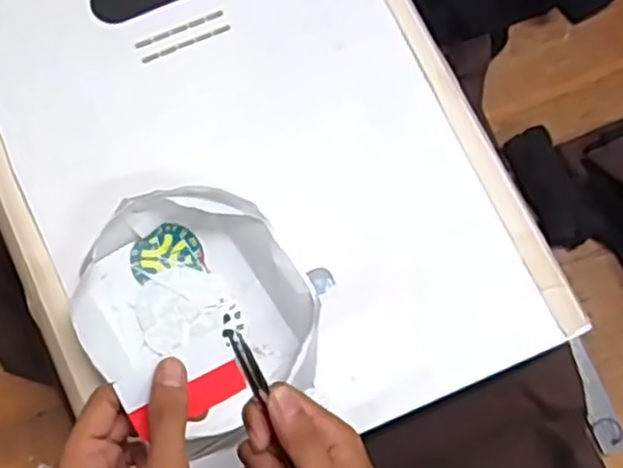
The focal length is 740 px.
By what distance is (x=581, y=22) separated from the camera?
0.907 meters

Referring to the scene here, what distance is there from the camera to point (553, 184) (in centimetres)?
80.7

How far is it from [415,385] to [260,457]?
200mm

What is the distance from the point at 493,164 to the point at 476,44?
0.242m

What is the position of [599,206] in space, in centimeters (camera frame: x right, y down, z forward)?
(28.5, -2.2, 81.5)

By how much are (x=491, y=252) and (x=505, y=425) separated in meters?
0.168

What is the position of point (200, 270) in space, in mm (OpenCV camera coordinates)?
(-91, 30, 587)

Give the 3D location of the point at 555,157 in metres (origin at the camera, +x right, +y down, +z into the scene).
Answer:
(0.245, -0.073, 0.831)

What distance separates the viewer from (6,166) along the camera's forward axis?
0.599 m

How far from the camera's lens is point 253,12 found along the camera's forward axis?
2.204 feet

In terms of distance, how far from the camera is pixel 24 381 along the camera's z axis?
0.689m

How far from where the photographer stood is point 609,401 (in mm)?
760

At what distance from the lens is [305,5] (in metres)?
0.679

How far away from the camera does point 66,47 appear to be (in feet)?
2.098

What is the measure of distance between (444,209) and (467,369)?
13.5 cm

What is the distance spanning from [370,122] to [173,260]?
20.6 centimetres

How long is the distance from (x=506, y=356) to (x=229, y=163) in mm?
272

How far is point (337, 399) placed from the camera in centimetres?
56.6
